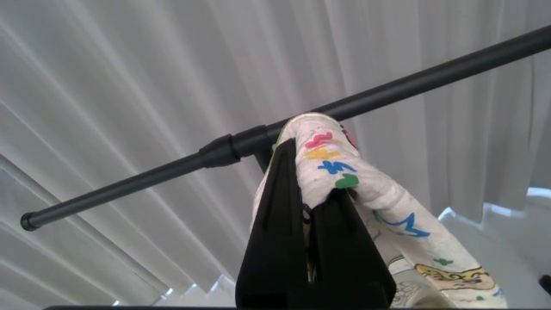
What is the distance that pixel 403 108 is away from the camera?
0.980 meters

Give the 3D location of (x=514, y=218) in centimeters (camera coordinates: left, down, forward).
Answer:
(-108.6, 28.0, 125.0)

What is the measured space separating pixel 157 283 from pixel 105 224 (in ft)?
1.721

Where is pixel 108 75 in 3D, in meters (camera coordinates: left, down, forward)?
(0.504, -0.246, 0.834)

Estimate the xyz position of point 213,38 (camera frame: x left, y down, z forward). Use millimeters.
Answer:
(177, -342, 800)

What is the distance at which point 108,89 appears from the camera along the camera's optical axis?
85.9 centimetres

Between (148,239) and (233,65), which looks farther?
(148,239)

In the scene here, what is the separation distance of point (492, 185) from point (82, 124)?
163.8 cm

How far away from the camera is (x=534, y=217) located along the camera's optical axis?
1.227 m

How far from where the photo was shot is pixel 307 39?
82.0 cm

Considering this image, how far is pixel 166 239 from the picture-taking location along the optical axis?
50.28 inches

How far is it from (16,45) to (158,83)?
387mm

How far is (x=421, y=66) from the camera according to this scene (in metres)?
0.881

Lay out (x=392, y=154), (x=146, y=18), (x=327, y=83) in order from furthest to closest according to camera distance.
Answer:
1. (x=392, y=154)
2. (x=327, y=83)
3. (x=146, y=18)

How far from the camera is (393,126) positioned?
3.371 feet

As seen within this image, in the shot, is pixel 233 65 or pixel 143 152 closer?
pixel 233 65

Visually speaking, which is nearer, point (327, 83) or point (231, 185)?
point (327, 83)

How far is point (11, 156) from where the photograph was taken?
0.963 metres

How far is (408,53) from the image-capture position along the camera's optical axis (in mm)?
861

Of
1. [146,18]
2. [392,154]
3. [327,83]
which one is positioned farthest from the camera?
[392,154]

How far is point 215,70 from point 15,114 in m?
0.663

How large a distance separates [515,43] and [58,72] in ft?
3.421

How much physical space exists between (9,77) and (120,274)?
40.96 inches
